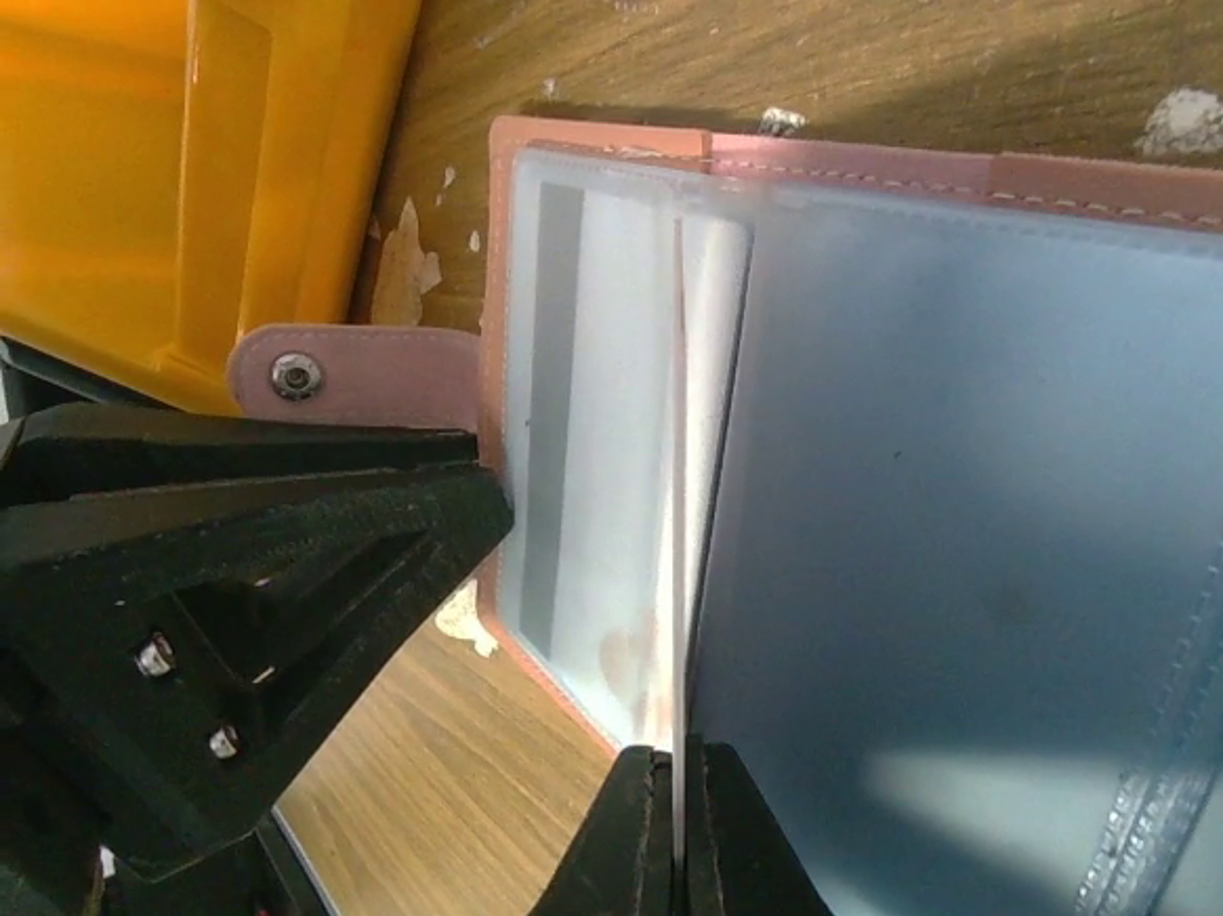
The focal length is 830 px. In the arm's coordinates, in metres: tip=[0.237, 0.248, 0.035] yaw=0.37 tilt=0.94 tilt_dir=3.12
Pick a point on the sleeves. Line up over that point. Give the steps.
Sleeves: pixel (1009, 591)
Spot straight below the gripper: (790, 746)
Gap right in the picture ≈ 0.029 m
Gap up in the picture ≈ 0.026 m
Picture right, in the arm's axes = (cos(yaw), sin(yaw)) = (cos(0.37), sin(0.37)) = (0.932, 0.362)
Picture up, in the arm's axes = (-sin(yaw), cos(yaw)) = (-0.362, 0.932)
Move = gap right · picture right + gap up · picture up = 0.029 · (0.932, 0.362) + 0.026 · (-0.362, 0.932) = (0.018, 0.035) m
Target = tip + move = (0.237, 0.248) + (0.018, 0.035) = (0.255, 0.283) m
Distance to move = √(0.018² + 0.035²) = 0.039 m
Lined up to begin with (within 0.02 m)? 0.039 ≥ 0.02, so no
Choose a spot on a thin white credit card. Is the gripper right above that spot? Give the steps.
Thin white credit card: pixel (713, 339)
Spot straight below the gripper: (790, 746)
Gap right in the picture ≈ -0.013 m
Gap up in the picture ≈ 0.052 m
Picture right, in the arm's axes = (cos(yaw), sin(yaw)) = (cos(0.37), sin(0.37)) = (0.932, 0.362)
Picture up, in the arm's axes = (-sin(yaw), cos(yaw)) = (-0.362, 0.932)
Move = gap right · picture right + gap up · picture up = -0.013 · (0.932, 0.362) + 0.052 · (-0.362, 0.932) = (-0.031, 0.044) m
Target = tip + move = (0.237, 0.248) + (-0.031, 0.044) = (0.206, 0.292) m
Distance to move = √((-0.031)² + 0.044²) = 0.054 m
Lined up (within 0.02 m)? 0.054 ≥ 0.02, so no
